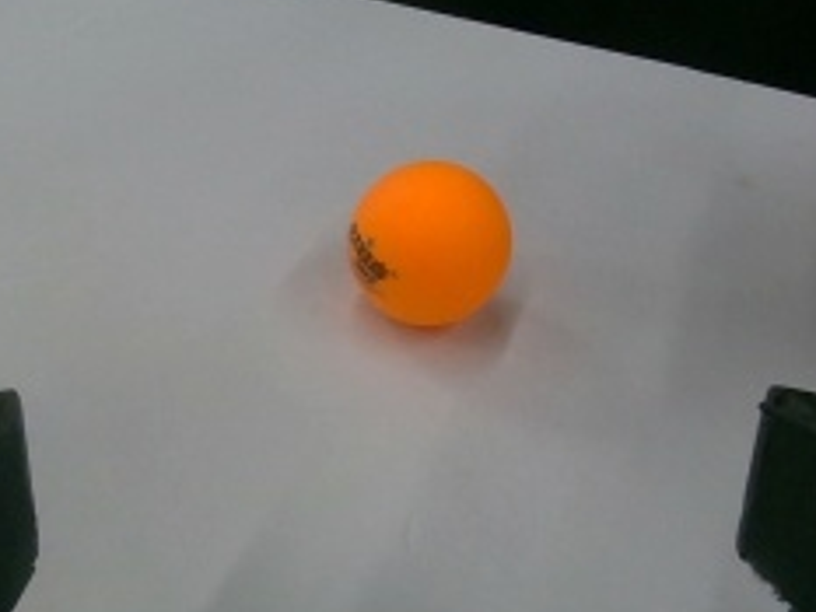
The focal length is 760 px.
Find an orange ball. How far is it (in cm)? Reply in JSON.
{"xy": [429, 232], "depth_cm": 17.3}
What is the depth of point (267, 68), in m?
0.31
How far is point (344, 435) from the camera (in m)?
0.17
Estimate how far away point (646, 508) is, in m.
0.16
